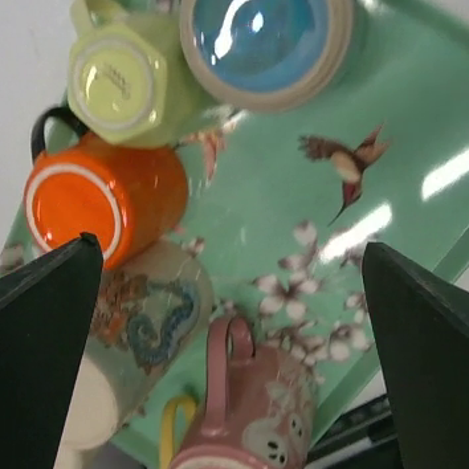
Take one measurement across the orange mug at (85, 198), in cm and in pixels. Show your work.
Real size ≈ 11.2 cm
Edges: (25, 187), (182, 217)
Size in the image = √((182 - 25)² + (217 - 187)²) = 160 px
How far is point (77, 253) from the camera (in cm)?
13.4
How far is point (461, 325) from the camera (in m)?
0.085
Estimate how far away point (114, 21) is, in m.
0.260
